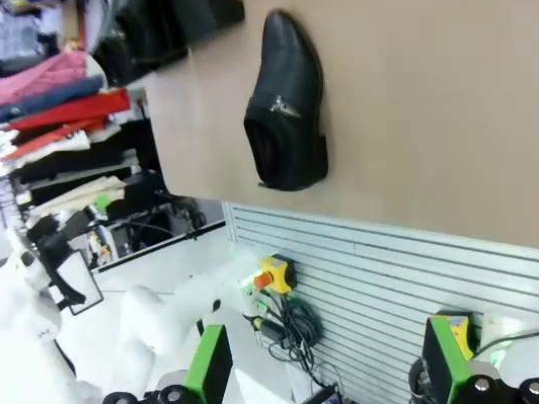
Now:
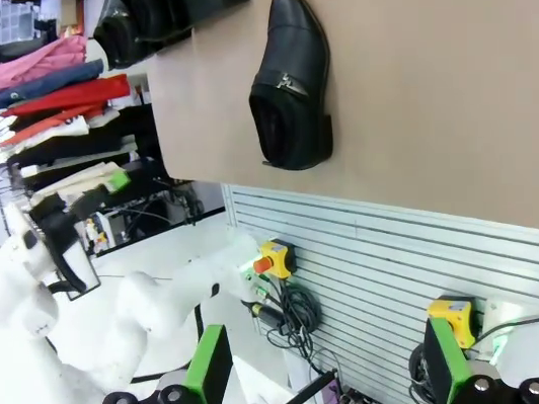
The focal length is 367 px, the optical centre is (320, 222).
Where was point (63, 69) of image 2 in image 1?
[64, 84]
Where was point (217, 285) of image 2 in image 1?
[218, 301]
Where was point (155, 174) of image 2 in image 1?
[157, 187]
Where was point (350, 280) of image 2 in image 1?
[349, 296]
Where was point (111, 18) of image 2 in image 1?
[109, 39]
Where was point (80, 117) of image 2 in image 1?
[81, 132]
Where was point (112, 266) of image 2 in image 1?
[114, 281]
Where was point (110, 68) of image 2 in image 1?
[109, 86]
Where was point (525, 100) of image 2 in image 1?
[516, 120]
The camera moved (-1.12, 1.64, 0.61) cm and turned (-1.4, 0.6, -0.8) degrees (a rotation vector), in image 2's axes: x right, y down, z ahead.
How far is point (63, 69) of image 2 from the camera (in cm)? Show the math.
In image 1: (64, 84)
Lens distortion: too large to triangulate
Depth ~ 149.6 cm
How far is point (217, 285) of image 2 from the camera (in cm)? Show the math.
In image 1: (218, 301)
Lens distortion: small
With the camera's turn undone = (218, 301) rotated by (1.4, -0.6, 0.8) degrees = (213, 290)
Parallax in y = 290 - 285 = 5 px, too small to triangulate
Depth ~ 96.0 cm
